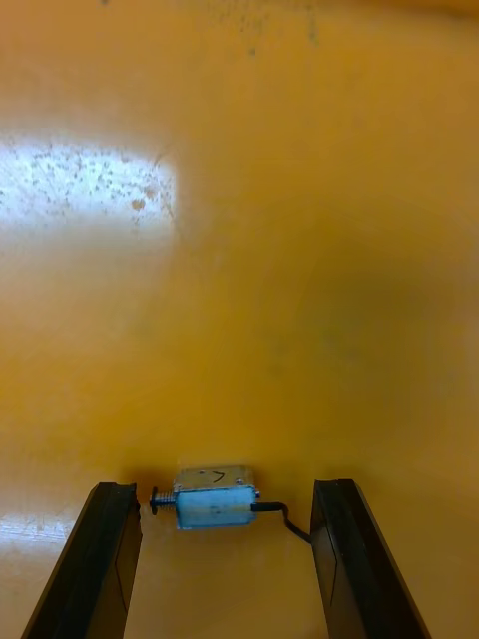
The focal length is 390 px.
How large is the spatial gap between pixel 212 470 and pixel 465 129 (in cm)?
11.1

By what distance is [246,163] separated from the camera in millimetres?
99

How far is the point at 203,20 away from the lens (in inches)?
3.73

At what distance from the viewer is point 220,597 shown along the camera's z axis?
0.113 meters

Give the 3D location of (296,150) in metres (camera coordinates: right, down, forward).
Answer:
(0.017, -0.040, 0.099)

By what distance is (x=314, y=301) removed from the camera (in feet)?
0.339

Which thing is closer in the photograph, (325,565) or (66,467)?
(325,565)

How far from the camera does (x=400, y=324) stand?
105 mm

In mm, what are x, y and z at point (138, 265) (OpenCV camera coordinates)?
(-24, -12, 102)

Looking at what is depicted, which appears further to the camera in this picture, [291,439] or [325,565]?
[291,439]

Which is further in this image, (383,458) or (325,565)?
(383,458)

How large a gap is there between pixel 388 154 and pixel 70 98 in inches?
3.20

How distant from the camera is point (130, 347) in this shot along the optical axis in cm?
10.4

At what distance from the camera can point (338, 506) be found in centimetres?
8.9

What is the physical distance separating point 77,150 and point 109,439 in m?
0.076

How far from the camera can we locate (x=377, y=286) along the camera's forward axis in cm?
10.3

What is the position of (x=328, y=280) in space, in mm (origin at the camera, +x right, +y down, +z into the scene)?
(26, -8, 103)

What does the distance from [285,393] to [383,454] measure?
0.108 ft

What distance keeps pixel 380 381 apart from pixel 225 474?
0.161 ft

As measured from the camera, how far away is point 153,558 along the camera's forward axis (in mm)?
111

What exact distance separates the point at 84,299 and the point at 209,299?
1.28 inches
